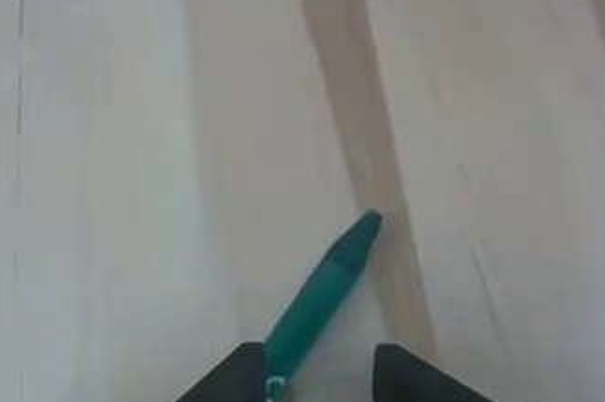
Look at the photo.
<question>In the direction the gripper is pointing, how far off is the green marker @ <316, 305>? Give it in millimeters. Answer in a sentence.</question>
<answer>Moving straight along its axis, the tool tip reaches the level of the green marker @ <316, 305> after 9 mm.</answer>
